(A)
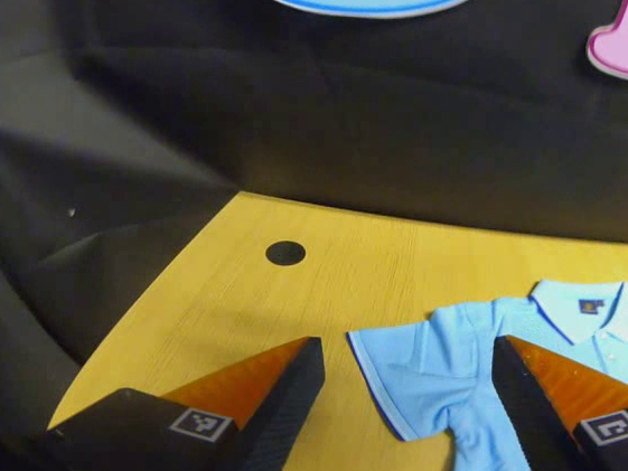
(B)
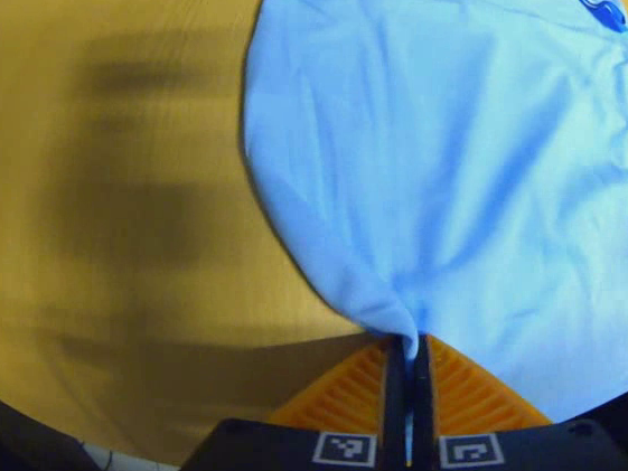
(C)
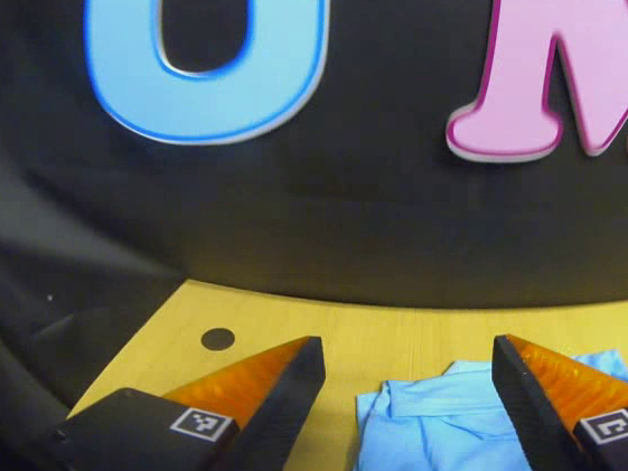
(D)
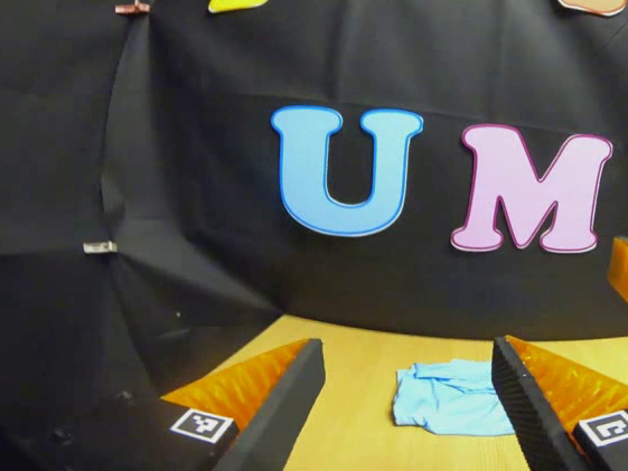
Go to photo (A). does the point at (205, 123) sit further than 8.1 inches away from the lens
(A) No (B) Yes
B
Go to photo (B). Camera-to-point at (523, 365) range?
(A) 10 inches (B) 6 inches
B
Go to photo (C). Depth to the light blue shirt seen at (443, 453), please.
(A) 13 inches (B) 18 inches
A
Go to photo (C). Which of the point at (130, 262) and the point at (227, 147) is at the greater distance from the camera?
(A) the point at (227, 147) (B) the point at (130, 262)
B
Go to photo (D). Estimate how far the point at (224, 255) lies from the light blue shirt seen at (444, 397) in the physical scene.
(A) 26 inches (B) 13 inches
A
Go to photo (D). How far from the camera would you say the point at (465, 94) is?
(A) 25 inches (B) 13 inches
A
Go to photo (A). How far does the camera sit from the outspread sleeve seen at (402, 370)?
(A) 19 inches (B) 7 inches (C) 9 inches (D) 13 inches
D
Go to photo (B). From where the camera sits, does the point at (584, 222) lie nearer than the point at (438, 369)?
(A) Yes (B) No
B
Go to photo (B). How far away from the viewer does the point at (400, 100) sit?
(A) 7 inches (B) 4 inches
A
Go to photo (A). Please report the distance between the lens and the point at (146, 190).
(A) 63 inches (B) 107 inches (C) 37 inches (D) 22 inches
D
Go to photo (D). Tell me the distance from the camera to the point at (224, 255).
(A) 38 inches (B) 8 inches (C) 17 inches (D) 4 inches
A
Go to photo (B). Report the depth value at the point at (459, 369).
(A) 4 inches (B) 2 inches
A
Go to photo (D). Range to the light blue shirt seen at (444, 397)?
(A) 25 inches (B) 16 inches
A
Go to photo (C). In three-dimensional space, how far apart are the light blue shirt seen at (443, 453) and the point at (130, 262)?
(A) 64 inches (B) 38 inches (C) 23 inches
C
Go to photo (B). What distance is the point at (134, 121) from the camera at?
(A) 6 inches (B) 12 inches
A
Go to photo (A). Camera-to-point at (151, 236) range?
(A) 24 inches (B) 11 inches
A
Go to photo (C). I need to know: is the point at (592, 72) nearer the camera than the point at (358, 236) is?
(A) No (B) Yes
B
